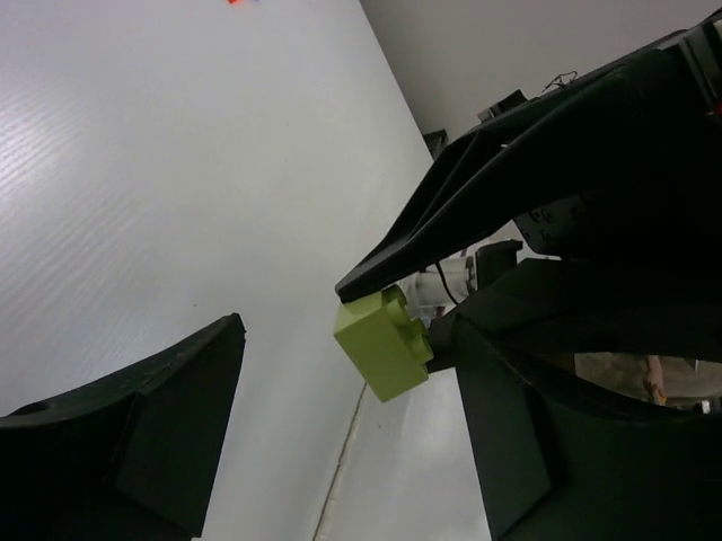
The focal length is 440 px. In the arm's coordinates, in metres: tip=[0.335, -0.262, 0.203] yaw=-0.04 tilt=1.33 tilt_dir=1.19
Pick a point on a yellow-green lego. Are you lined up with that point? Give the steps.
Yellow-green lego: at (385, 343)
Going straight down, the gripper lands at: (345, 325)
Offset right in the picture ≈ 0.007 m
Offset up in the picture ≈ -0.006 m
Picture right, in the arm's axes = (cos(yaw), sin(yaw)) = (cos(-0.04), sin(-0.04)) = (0.999, -0.040)
Picture up, in the arm's axes = (-sin(yaw), cos(yaw)) = (0.040, 0.999)
Move = offset right × picture right + offset up × picture up = 0.007 × (0.999, -0.040) + (-0.006) × (0.040, 0.999) = (0.007, -0.006) m
Target = tip + move = (0.335, -0.262) + (0.007, -0.006) = (0.342, -0.268) m
Length of the move = √(0.007² + (-0.006)²) = 0.009 m
Lined up (within 0.02 m)? 0.009 < 0.02, so yes
